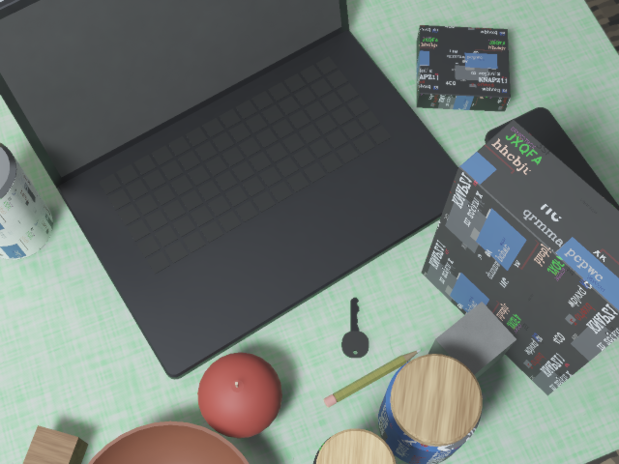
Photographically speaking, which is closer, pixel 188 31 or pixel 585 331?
pixel 585 331

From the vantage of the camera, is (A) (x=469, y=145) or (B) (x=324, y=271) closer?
(B) (x=324, y=271)

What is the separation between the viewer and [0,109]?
0.877m

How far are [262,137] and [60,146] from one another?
0.190 m

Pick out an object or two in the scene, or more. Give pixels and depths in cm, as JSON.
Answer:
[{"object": "jar", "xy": [429, 409], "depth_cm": 65.9}, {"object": "pencil", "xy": [368, 379], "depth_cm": 76.5}]

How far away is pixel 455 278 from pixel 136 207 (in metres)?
0.304

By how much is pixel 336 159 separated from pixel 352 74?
0.320 ft

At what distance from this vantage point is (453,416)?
2.157 ft

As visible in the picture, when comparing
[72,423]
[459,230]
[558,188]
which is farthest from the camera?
[72,423]

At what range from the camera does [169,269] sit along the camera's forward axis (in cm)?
79.9

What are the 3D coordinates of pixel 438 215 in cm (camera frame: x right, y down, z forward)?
(12.2, -1.6, 82.2)

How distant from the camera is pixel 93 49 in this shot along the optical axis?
742 mm

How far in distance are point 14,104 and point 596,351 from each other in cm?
50.8

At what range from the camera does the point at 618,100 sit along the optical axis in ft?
2.904

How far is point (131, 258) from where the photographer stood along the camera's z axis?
0.803 meters

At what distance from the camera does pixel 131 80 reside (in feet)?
2.589

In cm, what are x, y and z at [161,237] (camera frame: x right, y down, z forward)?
(-13.8, 0.5, 81.1)

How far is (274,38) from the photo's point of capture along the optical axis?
85.1 cm
